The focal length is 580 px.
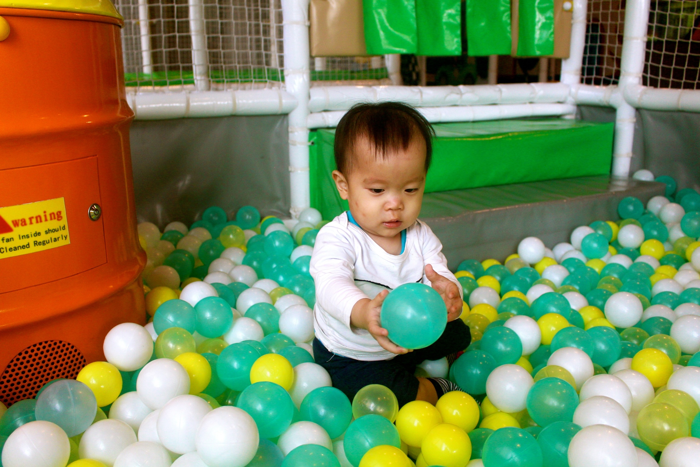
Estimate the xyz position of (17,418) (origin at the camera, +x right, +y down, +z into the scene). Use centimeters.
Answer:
(-64, 35, 111)

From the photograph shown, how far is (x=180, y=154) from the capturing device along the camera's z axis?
2.30 metres

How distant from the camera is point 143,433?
1.09 meters

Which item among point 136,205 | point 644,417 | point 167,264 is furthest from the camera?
point 136,205

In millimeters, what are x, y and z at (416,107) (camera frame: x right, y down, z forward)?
(293, -559, 2561)

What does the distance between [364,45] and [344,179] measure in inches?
55.7

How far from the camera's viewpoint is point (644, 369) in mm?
1268

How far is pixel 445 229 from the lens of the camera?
1983mm

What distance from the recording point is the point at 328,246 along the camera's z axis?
120 centimetres

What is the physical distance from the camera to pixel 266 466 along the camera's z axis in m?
0.96

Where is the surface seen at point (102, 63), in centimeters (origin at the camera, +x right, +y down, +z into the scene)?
(-53, -37, 124)

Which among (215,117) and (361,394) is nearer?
(361,394)

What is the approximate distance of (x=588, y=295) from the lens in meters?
1.75

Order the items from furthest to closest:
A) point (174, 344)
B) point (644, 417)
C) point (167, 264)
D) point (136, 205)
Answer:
1. point (136, 205)
2. point (167, 264)
3. point (174, 344)
4. point (644, 417)

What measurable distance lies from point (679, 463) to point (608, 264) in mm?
1108

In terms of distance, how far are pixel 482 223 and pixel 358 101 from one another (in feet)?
2.51

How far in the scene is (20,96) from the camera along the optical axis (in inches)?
43.3

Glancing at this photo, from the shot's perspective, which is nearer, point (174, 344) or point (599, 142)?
point (174, 344)

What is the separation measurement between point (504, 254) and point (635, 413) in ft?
3.33

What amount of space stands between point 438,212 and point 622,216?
0.91m

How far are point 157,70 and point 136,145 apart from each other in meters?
4.06

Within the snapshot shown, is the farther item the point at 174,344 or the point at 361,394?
the point at 174,344

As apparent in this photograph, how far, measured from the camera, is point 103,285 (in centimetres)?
131
